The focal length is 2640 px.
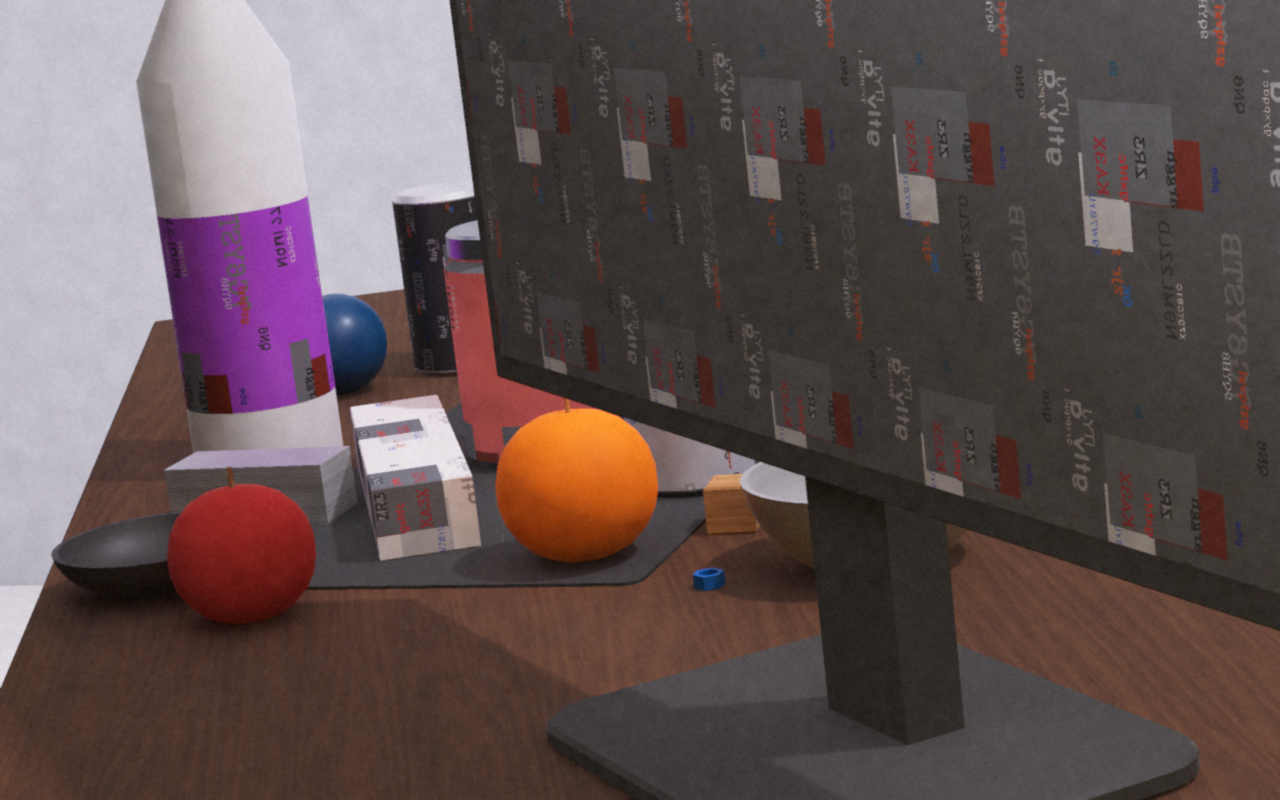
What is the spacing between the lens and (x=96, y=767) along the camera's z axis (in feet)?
3.494

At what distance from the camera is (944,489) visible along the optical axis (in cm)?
88.0

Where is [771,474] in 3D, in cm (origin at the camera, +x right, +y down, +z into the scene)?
(6.2, 3.5, 124.9)

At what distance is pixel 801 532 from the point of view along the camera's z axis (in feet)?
3.862

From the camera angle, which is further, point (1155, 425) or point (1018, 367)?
point (1018, 367)

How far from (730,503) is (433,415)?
0.233 metres

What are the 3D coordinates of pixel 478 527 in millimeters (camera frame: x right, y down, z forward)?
(-81, 64, 1319)

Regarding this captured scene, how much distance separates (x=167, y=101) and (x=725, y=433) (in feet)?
1.927

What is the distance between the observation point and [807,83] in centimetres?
90.7

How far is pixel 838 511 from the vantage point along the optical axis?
0.968 metres

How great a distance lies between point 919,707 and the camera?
95.6 cm

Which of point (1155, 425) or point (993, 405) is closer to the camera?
point (1155, 425)

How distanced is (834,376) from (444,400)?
77.9cm

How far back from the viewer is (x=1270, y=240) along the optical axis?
27.83 inches

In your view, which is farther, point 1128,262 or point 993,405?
point 993,405

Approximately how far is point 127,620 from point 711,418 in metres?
0.383

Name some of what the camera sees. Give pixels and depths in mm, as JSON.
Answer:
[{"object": "nut", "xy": [709, 579], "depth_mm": 1207}, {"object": "block", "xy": [278, 469], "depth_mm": 1404}]

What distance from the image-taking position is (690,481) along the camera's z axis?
4.474ft
